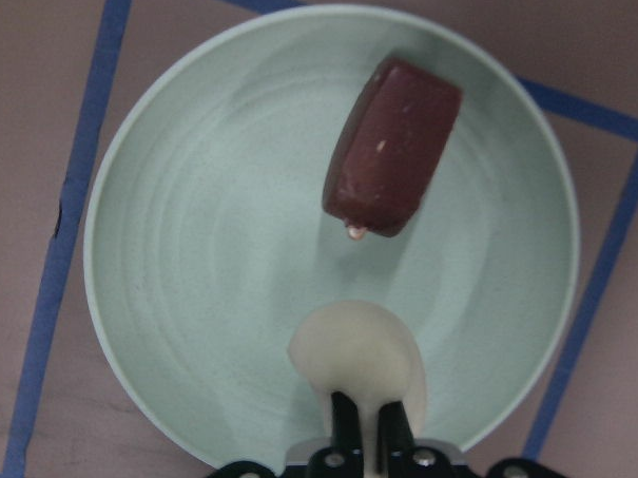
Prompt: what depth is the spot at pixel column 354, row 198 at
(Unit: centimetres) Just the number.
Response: 17.0

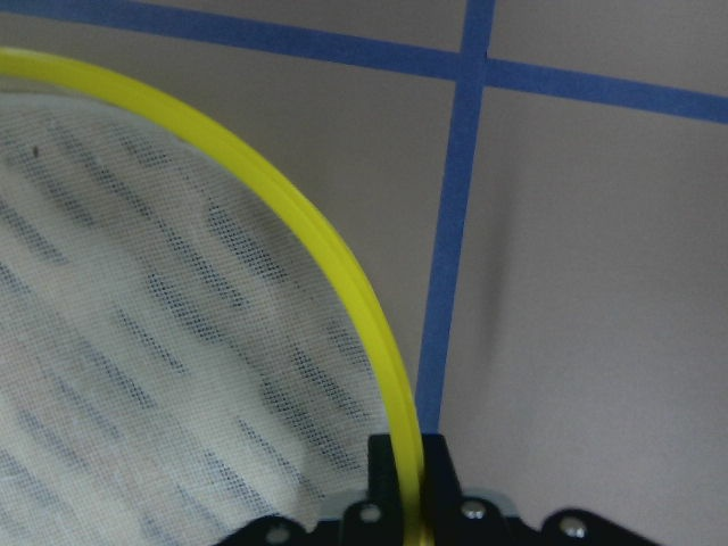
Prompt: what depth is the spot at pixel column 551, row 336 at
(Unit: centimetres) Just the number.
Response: 19.5

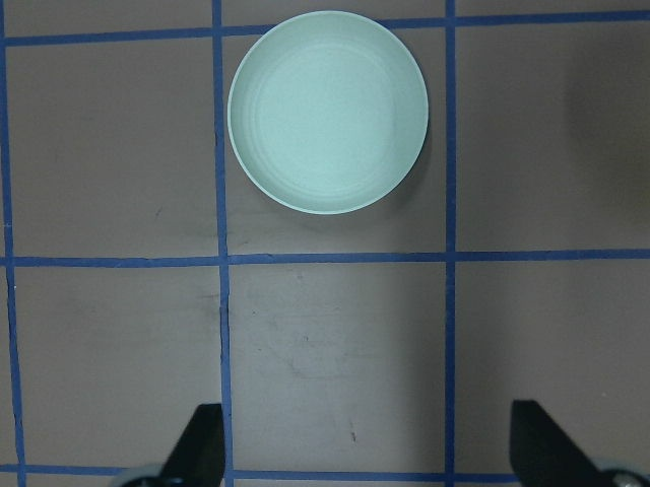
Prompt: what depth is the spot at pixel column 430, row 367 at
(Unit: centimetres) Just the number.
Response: 50.3

